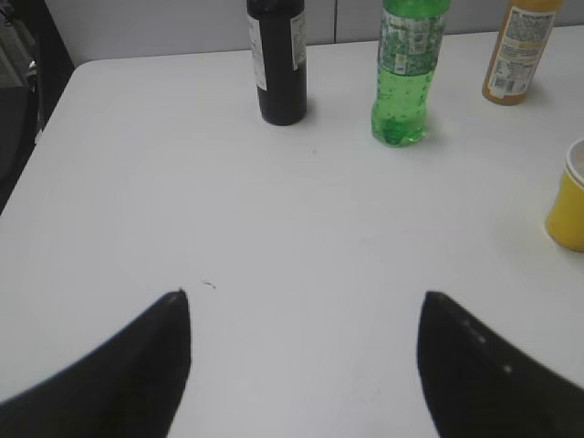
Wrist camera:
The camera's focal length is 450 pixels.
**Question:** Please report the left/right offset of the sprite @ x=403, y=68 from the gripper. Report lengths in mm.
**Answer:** Right 98 millimetres.

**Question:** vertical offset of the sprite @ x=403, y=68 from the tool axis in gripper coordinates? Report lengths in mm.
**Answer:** Up 45 millimetres.

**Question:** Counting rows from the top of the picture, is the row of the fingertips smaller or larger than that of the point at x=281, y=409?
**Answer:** Smaller.

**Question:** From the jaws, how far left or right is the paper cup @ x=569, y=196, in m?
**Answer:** Right 0.214 metres.

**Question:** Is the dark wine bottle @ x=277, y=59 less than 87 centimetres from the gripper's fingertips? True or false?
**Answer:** True.

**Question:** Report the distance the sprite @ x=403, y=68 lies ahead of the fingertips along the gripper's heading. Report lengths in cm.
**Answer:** 33.9 centimetres.

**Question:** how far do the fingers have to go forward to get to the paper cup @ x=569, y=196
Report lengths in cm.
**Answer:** 23.8 centimetres.

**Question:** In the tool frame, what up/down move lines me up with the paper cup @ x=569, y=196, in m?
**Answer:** Down 0.046 metres.

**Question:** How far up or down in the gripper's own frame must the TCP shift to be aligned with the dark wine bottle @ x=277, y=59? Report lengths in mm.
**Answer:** Up 52 millimetres.

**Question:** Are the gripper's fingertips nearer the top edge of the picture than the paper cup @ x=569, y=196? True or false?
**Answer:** False.

